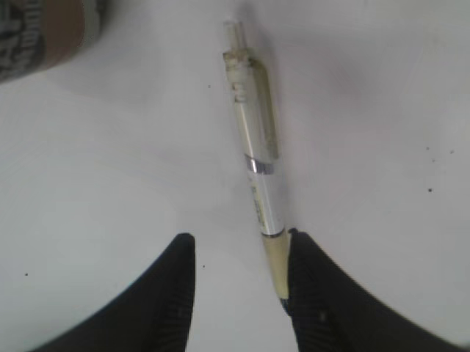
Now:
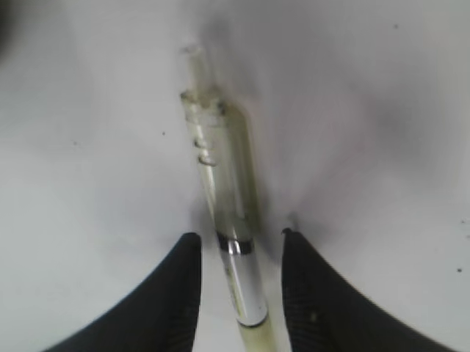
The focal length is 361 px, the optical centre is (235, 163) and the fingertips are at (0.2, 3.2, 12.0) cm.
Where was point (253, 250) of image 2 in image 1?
[273, 173]
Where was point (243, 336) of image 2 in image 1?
[265, 247]
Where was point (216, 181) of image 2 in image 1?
[246, 114]
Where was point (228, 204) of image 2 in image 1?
[255, 133]
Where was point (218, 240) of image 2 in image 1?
[246, 161]
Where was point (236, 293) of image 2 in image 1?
[261, 207]
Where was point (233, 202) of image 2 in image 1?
[259, 132]
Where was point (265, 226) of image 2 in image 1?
[281, 156]
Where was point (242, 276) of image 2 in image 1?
[265, 191]
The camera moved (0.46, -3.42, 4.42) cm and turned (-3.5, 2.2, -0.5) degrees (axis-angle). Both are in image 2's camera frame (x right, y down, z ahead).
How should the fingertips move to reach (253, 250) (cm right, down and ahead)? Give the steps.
Match in image 1: (273, 173)
Lens distortion: small
With the camera's turn undone = (273, 173) rotated by (3.5, -2.2, 0.5) degrees = (259, 151)
Disparity in y = 151 - 250 = -99 px
Pixels from centre = 151 - 163 = -12 px
Depth = (focal length * move down - pixels from centre * move ahead) / disparity = (361 * (-3.42) - (-12) * 4.42) / (-99) = (-1234.62 - (-53.04)) / (-99) = -1181.58 / (-99) = 11.9 cm
Right of the camera = (x - centre x) * depth / focal length = (253 - 235) * 11.9 / 361 = 0.6 cm
Down from the camera = (y - centre y) * depth / focal length = (250 - 163) * 11.9 / 361 = 2.9 cm
Offset = (right, down, depth) - fingertips = (0.6, 2.9, 11.9) - (0.2, 3.2, 12.0) = (0.4, -0.3, -0.1) cm
Between the fingers? yes
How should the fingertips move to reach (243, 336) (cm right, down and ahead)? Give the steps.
Match in image 1: (265, 247)
Lens distortion: small
With the camera's turn undone = (265, 247) rotated by (3.5, -2.2, 0.5) degrees = (250, 224)
Disparity in y = 224 - 336 = -112 px
Pixels from centre = 224 - 163 = 61 px
Depth = (focal length * move down - pixels from centre * move ahead) / disparity = (361 * (-3.42) - 61 * 4.42) / (-112) = (-1234.62 - 269.62) / (-112) = -1504.24 / (-112) = 13.4 cm
Right of the camera = (x - centre x) * depth / focal length = (243 - 235) * 13.4 / 361 = 0.3 cm
Down from the camera = (y - centre y) * depth / focal length = (336 - 163) * 13.4 / 361 = 6.4 cm
Offset = (right, down, depth) - fingertips = (0.3, 6.4, 13.4) - (0.2, 3.2, 12.0) = (0.1, 3.2, 1.4) cm
Between the fingers? no
